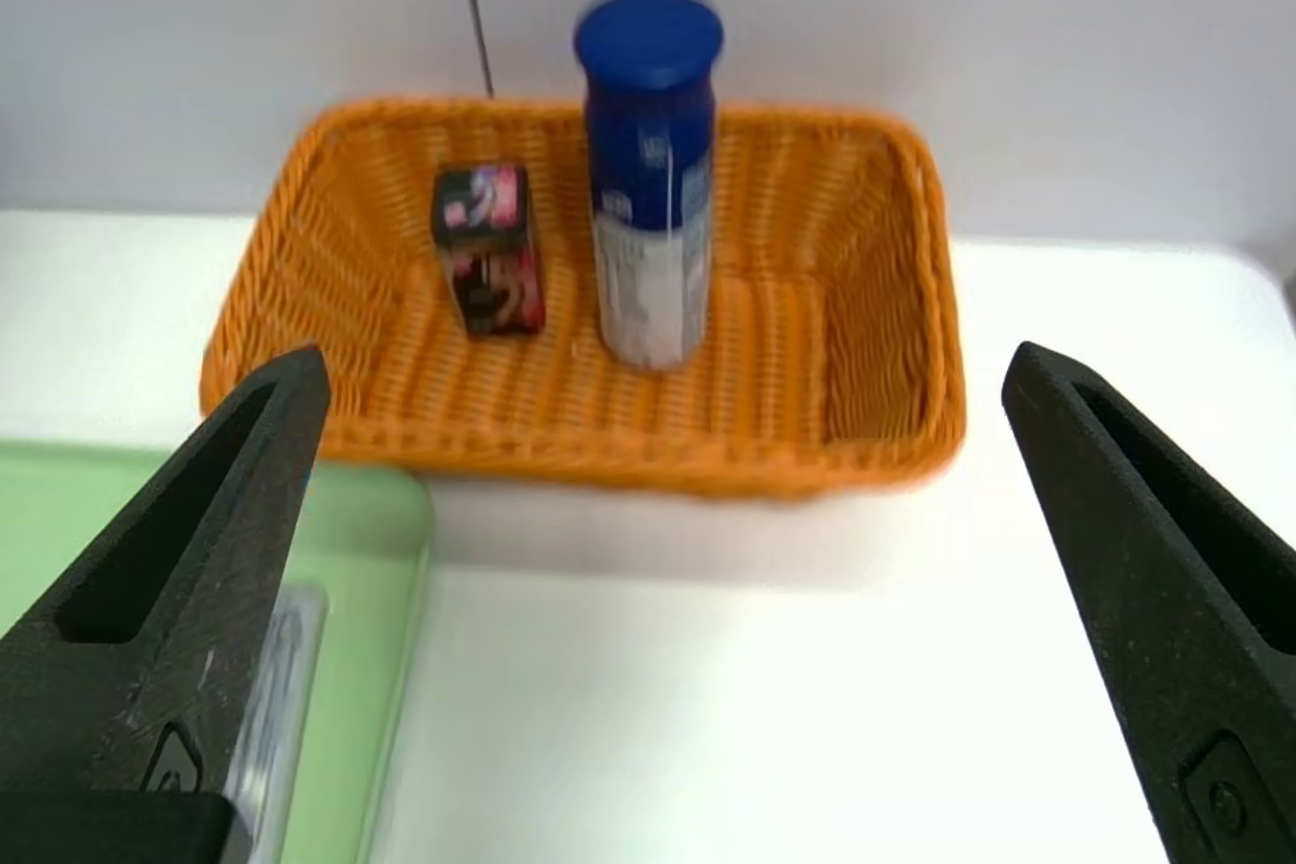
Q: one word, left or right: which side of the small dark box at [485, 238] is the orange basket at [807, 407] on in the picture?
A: right
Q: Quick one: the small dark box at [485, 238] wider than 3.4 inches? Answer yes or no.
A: no
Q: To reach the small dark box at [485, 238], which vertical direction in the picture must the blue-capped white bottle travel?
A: down
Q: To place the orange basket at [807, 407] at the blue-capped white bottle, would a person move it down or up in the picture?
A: up
